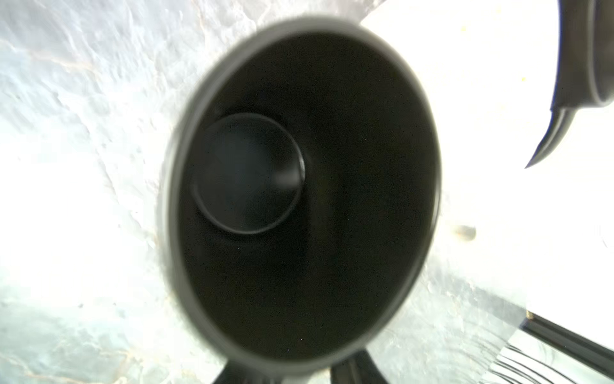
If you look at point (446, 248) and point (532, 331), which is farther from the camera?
point (532, 331)

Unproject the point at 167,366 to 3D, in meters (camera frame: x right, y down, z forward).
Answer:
(-0.082, 0.102, 0.133)

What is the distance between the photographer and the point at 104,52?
102 millimetres

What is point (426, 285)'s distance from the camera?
0.795 ft

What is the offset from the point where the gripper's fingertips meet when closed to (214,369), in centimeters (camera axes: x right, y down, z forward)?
(-5.8, 6.4, 5.2)

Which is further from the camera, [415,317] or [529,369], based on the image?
[529,369]

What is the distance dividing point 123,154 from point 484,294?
43.4cm

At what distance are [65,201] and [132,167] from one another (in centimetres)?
3.1

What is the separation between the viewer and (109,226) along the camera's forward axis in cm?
11.1

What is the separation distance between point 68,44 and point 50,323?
126 millimetres

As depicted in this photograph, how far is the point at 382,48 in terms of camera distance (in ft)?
0.17

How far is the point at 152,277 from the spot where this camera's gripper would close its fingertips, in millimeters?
89

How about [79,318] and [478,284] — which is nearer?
[79,318]

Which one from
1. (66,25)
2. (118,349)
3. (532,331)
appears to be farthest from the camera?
(532,331)

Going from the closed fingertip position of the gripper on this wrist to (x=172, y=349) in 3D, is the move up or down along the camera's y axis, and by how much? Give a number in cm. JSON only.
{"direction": "down", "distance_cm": 4.2}

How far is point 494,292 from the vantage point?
32.1 cm

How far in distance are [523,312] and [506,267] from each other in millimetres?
144

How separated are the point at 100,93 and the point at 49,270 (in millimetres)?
84

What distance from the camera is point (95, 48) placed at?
0.329 feet

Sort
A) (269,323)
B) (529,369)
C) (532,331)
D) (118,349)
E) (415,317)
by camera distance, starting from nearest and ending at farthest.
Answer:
(269,323) → (118,349) → (415,317) → (529,369) → (532,331)

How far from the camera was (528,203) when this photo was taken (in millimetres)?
334

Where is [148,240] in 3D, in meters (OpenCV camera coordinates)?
(-0.085, 0.026, 0.120)

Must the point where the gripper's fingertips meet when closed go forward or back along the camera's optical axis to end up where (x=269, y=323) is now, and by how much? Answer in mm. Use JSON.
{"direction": "back", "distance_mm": 34}

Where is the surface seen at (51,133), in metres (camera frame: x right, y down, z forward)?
(-0.114, -0.025, 0.098)

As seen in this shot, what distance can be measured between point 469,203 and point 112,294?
13.31 inches

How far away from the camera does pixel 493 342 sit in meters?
0.34

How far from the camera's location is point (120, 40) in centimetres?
10.4
